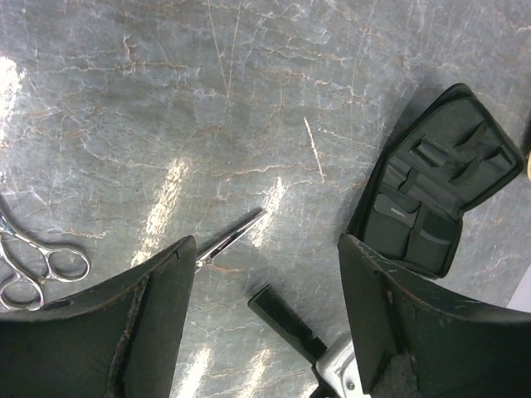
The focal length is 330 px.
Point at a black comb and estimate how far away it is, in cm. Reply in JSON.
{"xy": [266, 303], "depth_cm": 32.8}
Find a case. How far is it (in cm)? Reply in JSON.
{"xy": [454, 157], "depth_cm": 38.3}
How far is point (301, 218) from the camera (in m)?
0.323
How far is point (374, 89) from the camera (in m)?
0.317
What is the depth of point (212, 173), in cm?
25.8
